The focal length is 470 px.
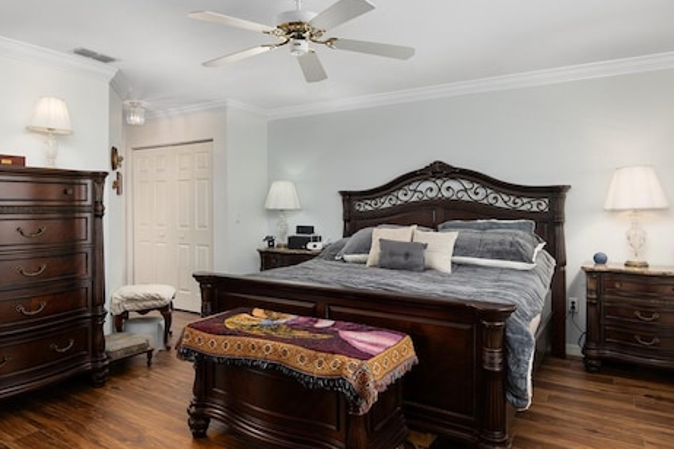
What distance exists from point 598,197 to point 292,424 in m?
3.29

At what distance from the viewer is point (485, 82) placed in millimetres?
4448

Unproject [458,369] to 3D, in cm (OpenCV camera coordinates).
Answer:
(61, 72, 243)

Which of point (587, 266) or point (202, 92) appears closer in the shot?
point (587, 266)

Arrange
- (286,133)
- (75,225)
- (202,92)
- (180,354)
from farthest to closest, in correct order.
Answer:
(286,133) > (202,92) > (75,225) > (180,354)

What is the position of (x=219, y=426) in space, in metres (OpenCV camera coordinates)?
(-0.70, 1.19, 2.80)

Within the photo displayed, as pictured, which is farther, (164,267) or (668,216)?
(164,267)

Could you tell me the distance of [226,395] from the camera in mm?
2548

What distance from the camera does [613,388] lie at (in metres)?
3.46

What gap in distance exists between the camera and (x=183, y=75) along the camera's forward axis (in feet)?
13.5

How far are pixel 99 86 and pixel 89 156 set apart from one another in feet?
2.01

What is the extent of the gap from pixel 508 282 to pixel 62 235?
118 inches

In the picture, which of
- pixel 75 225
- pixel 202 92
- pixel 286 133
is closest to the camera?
pixel 75 225

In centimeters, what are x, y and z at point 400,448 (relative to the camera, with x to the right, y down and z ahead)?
(31, 112, 243)

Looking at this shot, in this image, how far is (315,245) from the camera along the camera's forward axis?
5.13 meters

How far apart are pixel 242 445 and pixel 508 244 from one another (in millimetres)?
2387

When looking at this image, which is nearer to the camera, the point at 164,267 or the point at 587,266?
the point at 587,266

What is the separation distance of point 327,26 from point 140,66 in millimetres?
2247

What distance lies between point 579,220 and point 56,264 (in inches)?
164

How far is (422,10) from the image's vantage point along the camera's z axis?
2848mm

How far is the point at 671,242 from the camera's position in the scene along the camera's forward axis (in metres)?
3.90

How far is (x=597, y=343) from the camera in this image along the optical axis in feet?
12.5

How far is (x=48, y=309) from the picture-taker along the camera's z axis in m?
3.05
